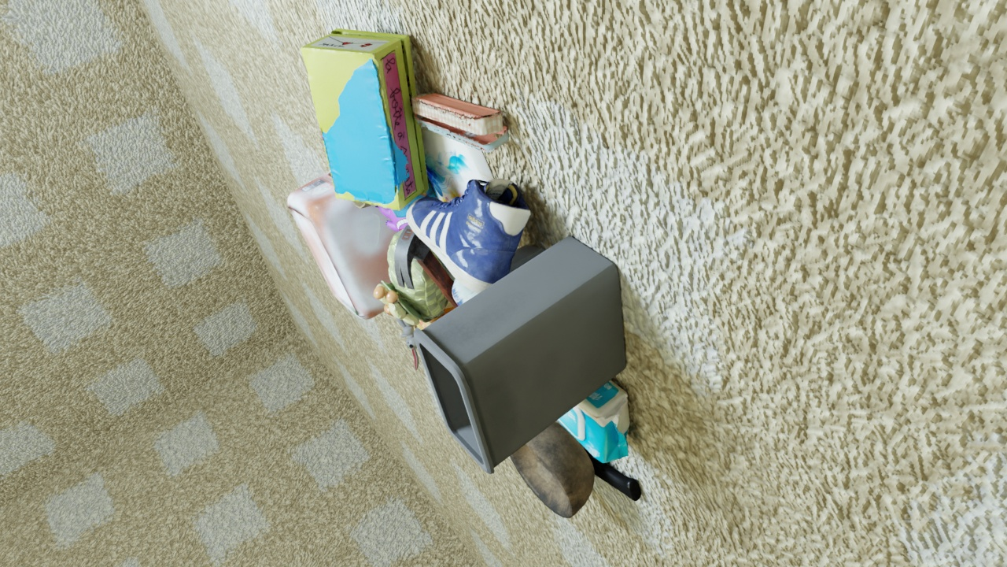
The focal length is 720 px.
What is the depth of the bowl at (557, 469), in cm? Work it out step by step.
Endpoints: (532, 439), (585, 503)
Real size ≈ 13.3 cm
Size in pixels = sqrt((585 - 532)^2 + (503 - 439)^2) = 83 px
Depth = focal length * real size / size in pixels = 720 * 13.3 / 83 = 115.4 cm
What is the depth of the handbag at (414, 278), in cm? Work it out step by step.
Endpoints: (390, 239), (450, 311)
Real size ≈ 15.3 cm
Size in pixels = sqrt((450 - 390)^2 + (311 - 239)^2) = 94 px
Depth = focal length * real size / size in pixels = 720 * 15.3 / 94 = 117.2 cm
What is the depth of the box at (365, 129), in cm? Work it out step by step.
Endpoints: (354, 30), (375, 205)
Real size ≈ 23.5 cm
Size in pixels = sqrt((375 - 354)^2 + (205 - 30)^2) = 176 px
Depth = focal length * real size / size in pixels = 720 * 23.5 / 176 = 96.1 cm
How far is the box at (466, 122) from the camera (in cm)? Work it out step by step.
Endpoints: (413, 109), (508, 135)
Real size ≈ 12.0 cm
Size in pixels = sqrt((508 - 413)^2 + (135 - 109)^2) = 98 px
Depth = focal length * real size / size in pixels = 720 * 12.0 / 98 = 88.2 cm
